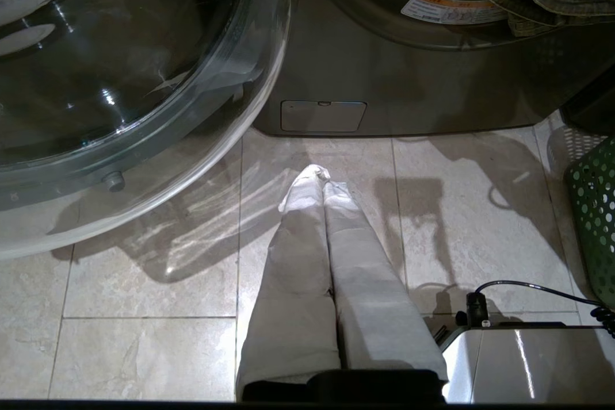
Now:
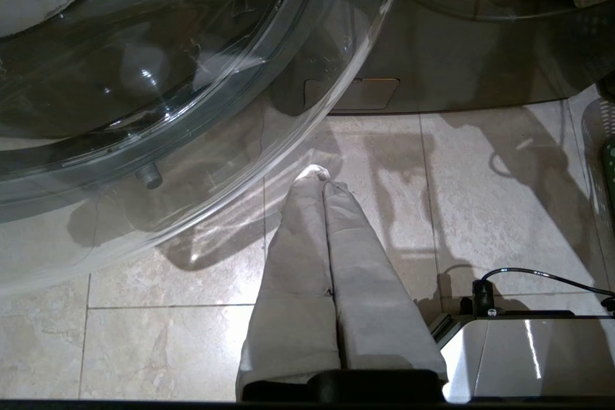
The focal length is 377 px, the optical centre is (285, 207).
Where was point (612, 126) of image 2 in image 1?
[576, 152]
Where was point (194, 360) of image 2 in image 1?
[164, 372]
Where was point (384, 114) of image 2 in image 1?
[357, 136]
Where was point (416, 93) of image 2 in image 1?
[385, 117]
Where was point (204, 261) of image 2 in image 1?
[179, 274]
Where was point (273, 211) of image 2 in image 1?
[249, 227]
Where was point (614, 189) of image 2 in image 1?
[578, 211]
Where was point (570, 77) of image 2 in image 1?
[535, 104]
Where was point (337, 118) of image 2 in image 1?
[313, 140]
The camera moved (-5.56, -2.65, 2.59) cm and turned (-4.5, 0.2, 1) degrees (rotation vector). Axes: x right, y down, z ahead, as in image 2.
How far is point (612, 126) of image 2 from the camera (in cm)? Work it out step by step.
In image 1: (576, 152)
Lens distortion: too large to triangulate
Depth: about 79.4 cm
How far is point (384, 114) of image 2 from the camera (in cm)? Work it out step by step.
In image 1: (357, 136)
Lens distortion: small
Without the rotation = (357, 136) rotated by (4.5, -0.2, -1) degrees = (355, 104)
Disparity in x = 355 - 384 = -29 px
Pixels from centre = 355 - 285 = 70 px
Depth = (focal length * move right - pixels from centre * move ahead) / disparity = (377 * (-5.56) - 70 * 2.59) / (-29) = (-2096.12 - 181.3) / (-29) = -2277.42 / (-29) = 78.5 cm
